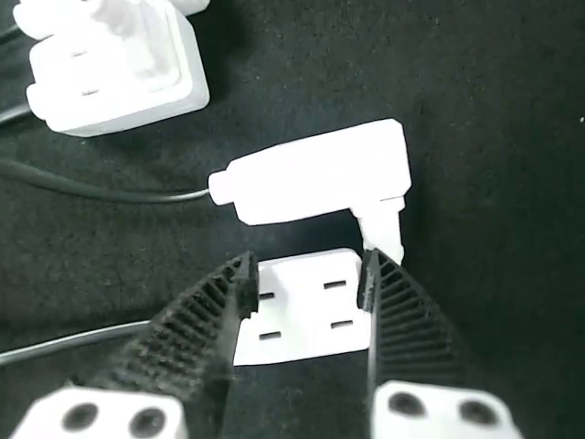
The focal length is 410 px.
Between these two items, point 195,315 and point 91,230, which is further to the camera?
point 91,230

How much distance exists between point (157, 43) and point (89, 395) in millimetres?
85

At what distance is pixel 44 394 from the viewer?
0.151m

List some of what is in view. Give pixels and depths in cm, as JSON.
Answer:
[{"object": "angled white plug", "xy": [320, 183], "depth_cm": 11.2}, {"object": "white outlet block", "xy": [302, 315], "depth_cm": 13.1}]

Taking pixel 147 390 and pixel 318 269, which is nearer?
pixel 147 390

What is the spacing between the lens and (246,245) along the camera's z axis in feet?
0.460

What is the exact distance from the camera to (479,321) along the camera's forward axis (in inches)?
5.35

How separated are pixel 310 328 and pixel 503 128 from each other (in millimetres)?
87

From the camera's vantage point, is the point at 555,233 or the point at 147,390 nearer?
the point at 147,390

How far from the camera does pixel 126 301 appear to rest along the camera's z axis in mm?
145

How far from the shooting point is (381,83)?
0.132 metres

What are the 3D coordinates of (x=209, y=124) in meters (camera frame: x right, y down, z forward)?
(-0.026, -0.029, 0.137)

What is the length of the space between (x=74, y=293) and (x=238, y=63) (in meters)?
0.097

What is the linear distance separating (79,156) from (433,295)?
127 millimetres

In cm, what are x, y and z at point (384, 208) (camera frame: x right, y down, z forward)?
(2.7, -0.1, 11.7)

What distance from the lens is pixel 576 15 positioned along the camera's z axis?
0.413ft

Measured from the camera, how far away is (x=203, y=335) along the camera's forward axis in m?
0.097

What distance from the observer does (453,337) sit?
9.2 centimetres
